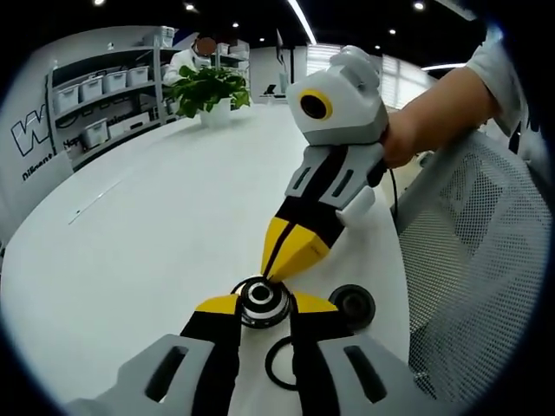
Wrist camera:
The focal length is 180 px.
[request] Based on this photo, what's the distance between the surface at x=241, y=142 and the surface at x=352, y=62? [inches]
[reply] 17.3 inches
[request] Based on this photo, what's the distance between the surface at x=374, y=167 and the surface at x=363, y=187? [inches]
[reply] 0.8 inches
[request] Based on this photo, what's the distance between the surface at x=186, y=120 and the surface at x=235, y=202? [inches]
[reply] 43.8 inches
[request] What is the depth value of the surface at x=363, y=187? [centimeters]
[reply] 11.4 centimeters
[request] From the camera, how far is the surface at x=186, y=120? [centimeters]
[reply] 102.4 centimeters
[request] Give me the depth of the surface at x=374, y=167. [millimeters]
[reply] 118 millimeters
